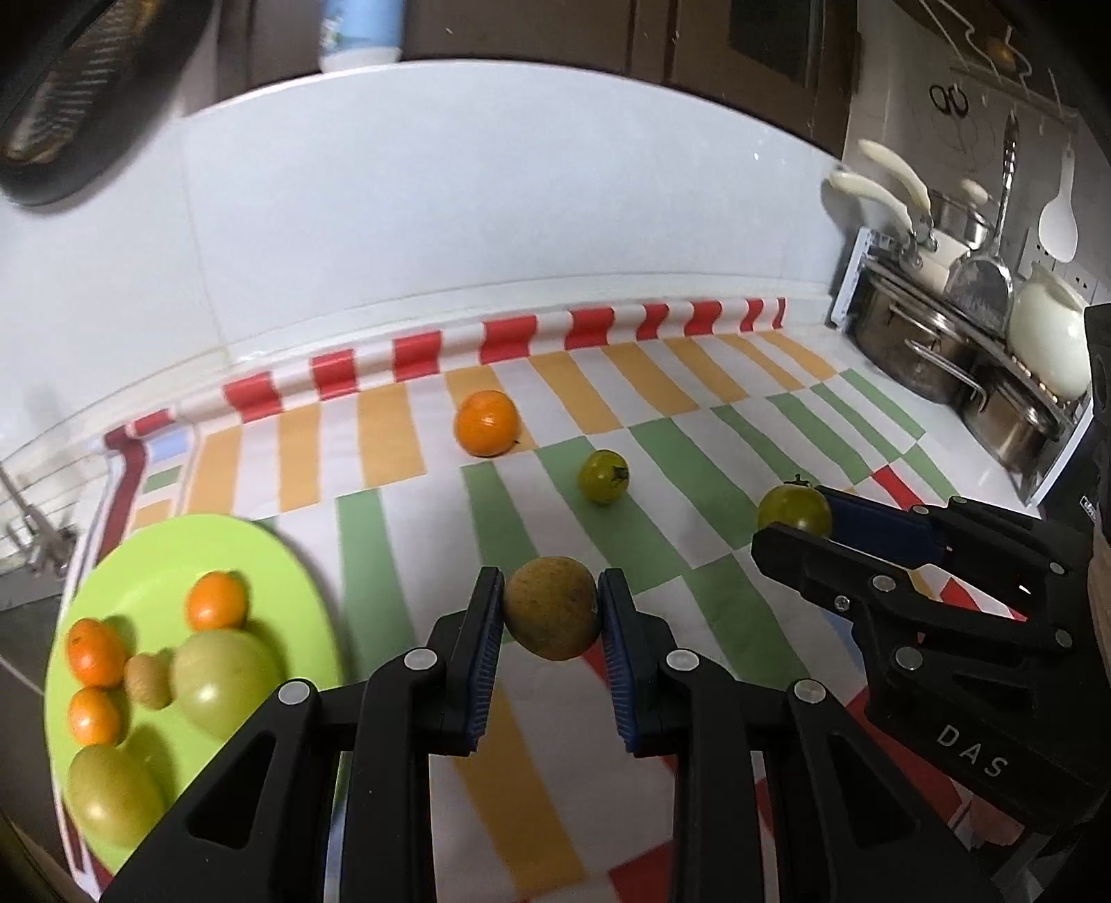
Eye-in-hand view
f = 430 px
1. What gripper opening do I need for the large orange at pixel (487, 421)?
approx. 3.9 cm
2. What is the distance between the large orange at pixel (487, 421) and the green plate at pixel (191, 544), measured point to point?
approx. 19.3 cm
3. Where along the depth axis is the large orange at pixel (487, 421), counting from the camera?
approx. 24.2 cm
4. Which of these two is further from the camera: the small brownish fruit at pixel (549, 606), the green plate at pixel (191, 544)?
the green plate
